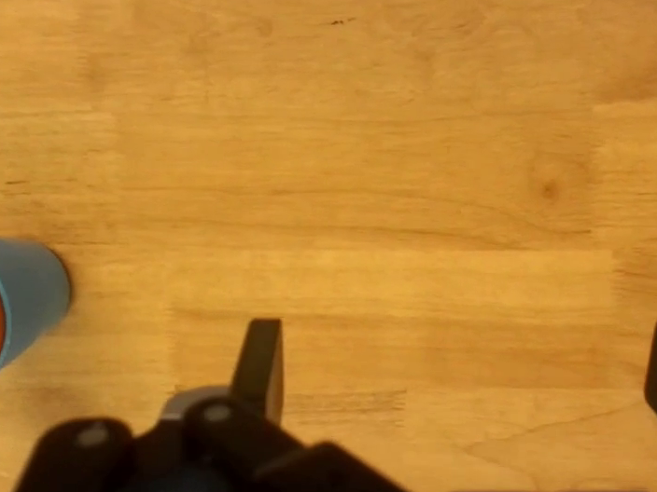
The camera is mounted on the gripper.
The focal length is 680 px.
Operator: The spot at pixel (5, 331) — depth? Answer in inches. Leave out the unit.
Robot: 12
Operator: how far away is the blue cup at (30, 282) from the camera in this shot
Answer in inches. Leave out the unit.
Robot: 13
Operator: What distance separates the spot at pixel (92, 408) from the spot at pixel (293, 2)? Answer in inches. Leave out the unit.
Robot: 10
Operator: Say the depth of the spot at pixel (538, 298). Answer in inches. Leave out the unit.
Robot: 14
